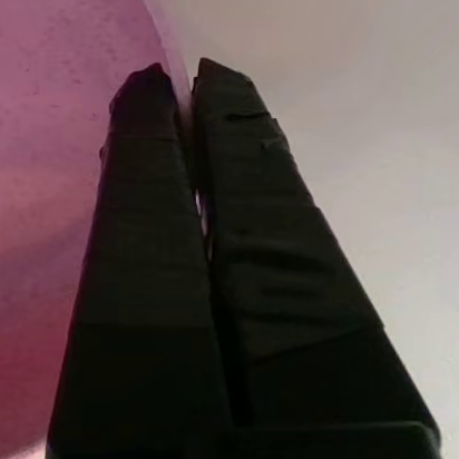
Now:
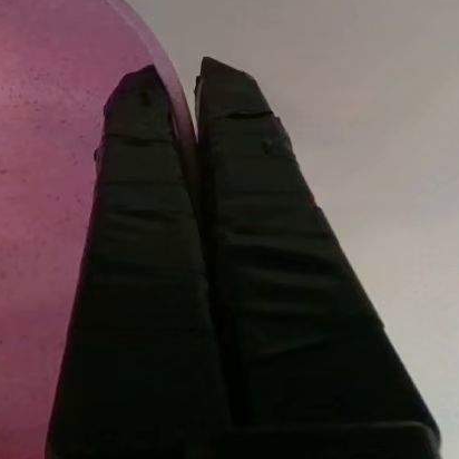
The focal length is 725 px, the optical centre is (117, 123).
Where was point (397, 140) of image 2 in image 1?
[270, 38]
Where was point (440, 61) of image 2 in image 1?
out of view
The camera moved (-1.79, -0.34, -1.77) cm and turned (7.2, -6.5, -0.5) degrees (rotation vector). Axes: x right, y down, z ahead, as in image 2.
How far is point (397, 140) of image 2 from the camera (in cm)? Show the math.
Same point in image 1: (270, 38)
Lens distortion: small
Without the rotation = (270, 38) rotated by (-7.2, 6.5, 0.5) degrees = (357, 130)
Parallax in x = 357 − 397 = -40 px
Pixels from centre = 357 − 117 = 240 px
Depth = (focal length × move right − pixels from centre × move ahead) / parallax = (725 × (-1.79) − 240 × (-1.77)) / (-40) = (-1297.75 − (-424.8)) / (-40) = -872.95 / (-40) = 21.8 cm
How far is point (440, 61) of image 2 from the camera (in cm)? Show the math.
Same point in image 1: out of view, so can't triangulate
Depth by eye ≈ 20.2 cm
